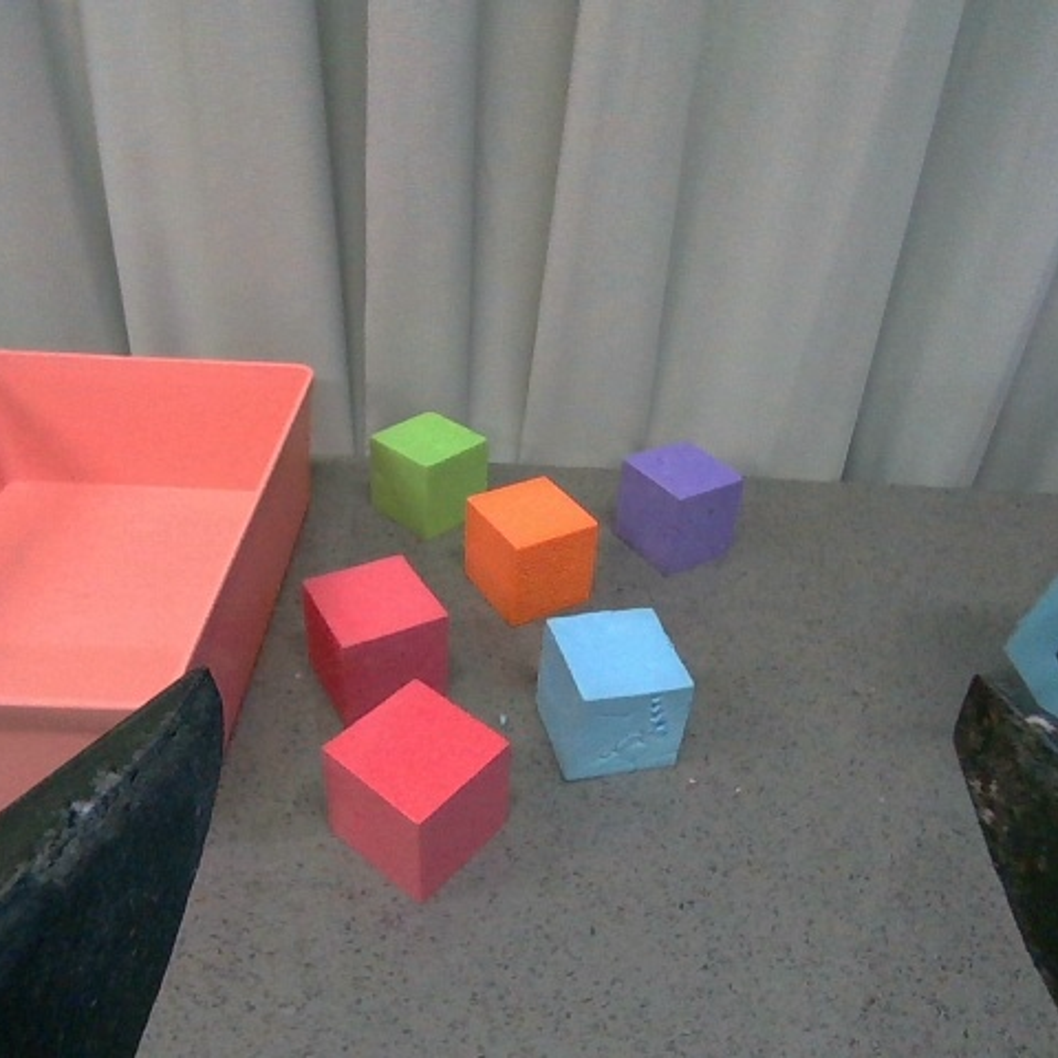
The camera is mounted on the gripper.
Relative to the camera, the purple cube at pixel (682,497) sits at a depth of 57.7 cm.
Measured from the camera, the red cube at pixel (417,772) is 37.5 cm away.
The red cube at pixel (417,772) has a width of 8.3 cm.
From the lens, the marked blue block at pixel (613,682) is about 42.8 cm away.
The purple cube at pixel (682,497) is roughly 8.2 cm across.
